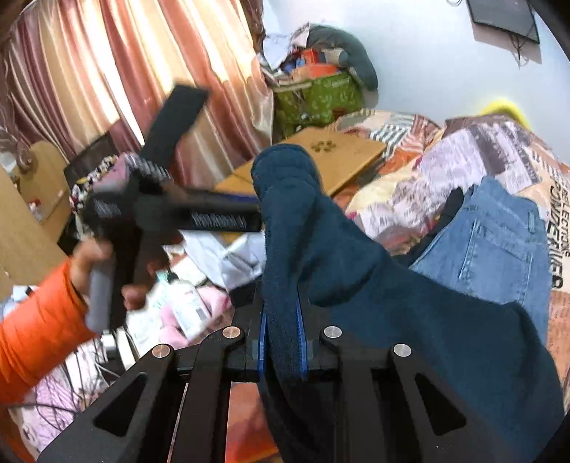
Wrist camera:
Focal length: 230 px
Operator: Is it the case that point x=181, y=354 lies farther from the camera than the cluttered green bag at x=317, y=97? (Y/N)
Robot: N
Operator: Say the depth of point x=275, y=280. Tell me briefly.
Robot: The distance between the lens and point x=275, y=280 is 10.5 cm.
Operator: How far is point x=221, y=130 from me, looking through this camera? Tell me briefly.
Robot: The depth at point x=221, y=130 is 130.6 cm.
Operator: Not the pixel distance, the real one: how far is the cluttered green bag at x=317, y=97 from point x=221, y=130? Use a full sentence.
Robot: Measured point to point, the cluttered green bag at x=317, y=97 and point x=221, y=130 are 63.2 cm apart.
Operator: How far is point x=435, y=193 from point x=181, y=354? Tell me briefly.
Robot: distance from point x=435, y=193 to point x=181, y=354 is roughly 46.2 cm
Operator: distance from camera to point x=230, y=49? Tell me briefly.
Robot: Point x=230, y=49 lies at roughly 112.5 cm from the camera.
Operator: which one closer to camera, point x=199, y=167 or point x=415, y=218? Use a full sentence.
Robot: In the comparison between point x=199, y=167 and point x=415, y=218, the closer to the camera is point x=415, y=218.
